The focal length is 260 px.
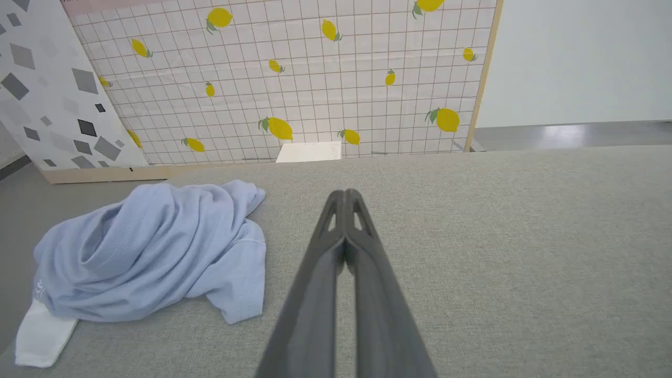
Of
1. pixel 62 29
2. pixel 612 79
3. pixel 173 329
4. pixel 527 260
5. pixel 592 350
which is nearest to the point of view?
pixel 592 350

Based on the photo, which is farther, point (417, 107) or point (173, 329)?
point (417, 107)

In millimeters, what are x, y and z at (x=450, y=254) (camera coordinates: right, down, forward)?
(112, 73, 249)

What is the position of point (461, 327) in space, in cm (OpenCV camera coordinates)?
(9.8, 11.5, 19.5)

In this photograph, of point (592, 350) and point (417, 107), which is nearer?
point (592, 350)

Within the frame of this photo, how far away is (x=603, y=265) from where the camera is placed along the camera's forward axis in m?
0.223

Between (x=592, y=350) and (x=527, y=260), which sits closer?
(x=592, y=350)

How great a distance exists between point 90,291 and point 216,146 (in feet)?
2.771

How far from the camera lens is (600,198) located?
29.7cm

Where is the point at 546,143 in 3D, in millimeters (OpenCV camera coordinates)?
(962, -164, 1145)

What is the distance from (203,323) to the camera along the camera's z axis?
0.709ft

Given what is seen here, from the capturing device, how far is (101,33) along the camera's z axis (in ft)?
2.445

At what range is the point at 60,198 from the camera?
3.423 feet

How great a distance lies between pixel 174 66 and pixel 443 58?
0.848 m

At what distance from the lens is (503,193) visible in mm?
319

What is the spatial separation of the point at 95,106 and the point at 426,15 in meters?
1.146

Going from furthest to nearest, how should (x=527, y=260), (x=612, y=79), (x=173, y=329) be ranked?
(x=612, y=79) → (x=527, y=260) → (x=173, y=329)

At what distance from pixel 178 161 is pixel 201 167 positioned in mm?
93

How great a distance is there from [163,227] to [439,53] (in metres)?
0.835

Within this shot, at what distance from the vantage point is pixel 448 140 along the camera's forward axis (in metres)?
0.940

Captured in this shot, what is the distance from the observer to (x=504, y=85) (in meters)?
0.999

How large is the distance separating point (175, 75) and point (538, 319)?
3.374 ft

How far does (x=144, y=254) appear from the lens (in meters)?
0.209
